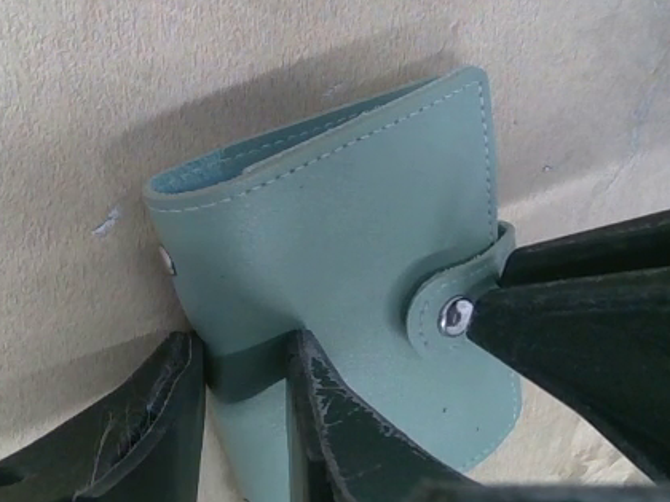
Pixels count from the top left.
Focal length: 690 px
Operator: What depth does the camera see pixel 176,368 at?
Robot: Estimated at 11.4 cm.
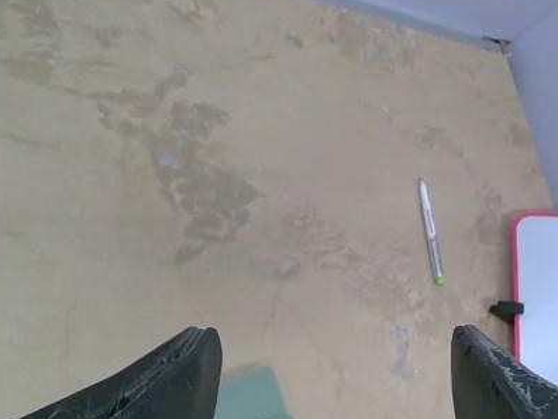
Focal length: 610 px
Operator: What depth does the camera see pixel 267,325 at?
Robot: Estimated at 54.9 cm.
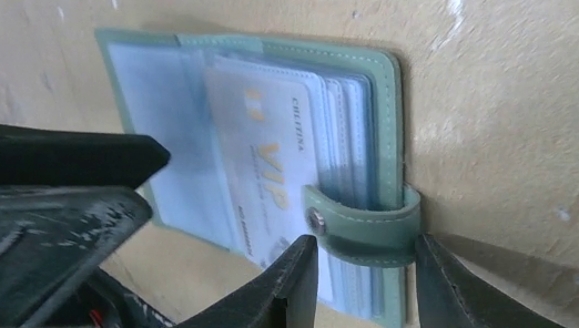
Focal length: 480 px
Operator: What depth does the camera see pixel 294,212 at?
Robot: Estimated at 18.0 cm.
